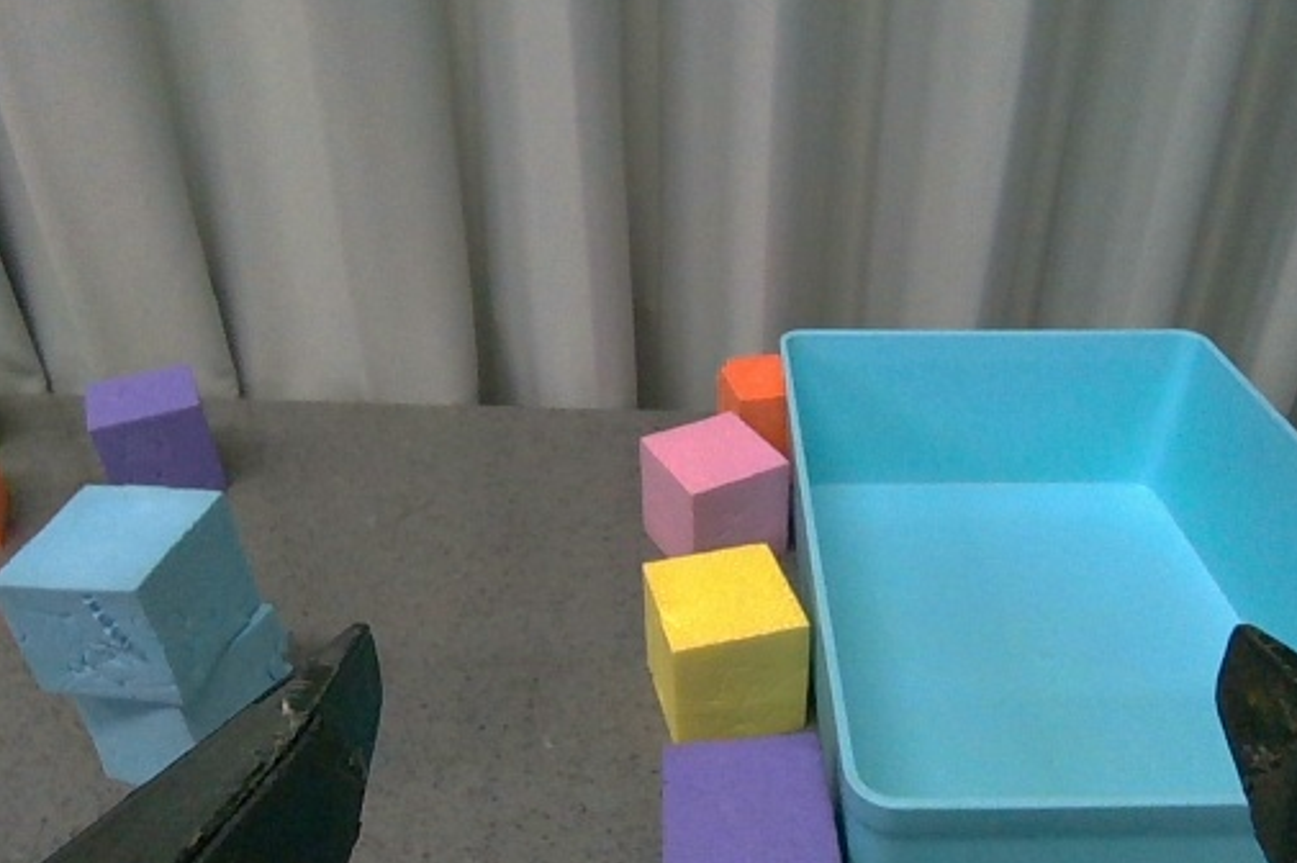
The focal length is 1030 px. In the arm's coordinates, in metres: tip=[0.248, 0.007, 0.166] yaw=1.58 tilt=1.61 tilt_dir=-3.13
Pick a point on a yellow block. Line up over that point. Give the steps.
Yellow block: pixel (725, 615)
Where the gripper would land: below the picture
Gap right in the picture ≈ -0.003 m
Gap up in the picture ≈ 0.264 m
Picture right, in the arm's axes = (cos(yaw), sin(yaw)) = (cos(1.58), sin(1.58)) = (-0.009, 1.000)
Picture up, in the arm's axes = (-sin(yaw), cos(yaw)) = (-1.000, -0.009)
Move = gap right * picture right + gap up * picture up = -0.003 * (-0.009, 1.000) + 0.264 * (-1.000, -0.009) = (-0.264, -0.005) m
Target = tip + move = (0.248, 0.007) + (-0.264, -0.005) = (-0.016, 0.002) m
Length of the move = sqrt((-0.264)^2 + (-0.005)^2) = 0.264 m
Lined up already (within 0.02 m)? 0.264 >= 0.02, so no
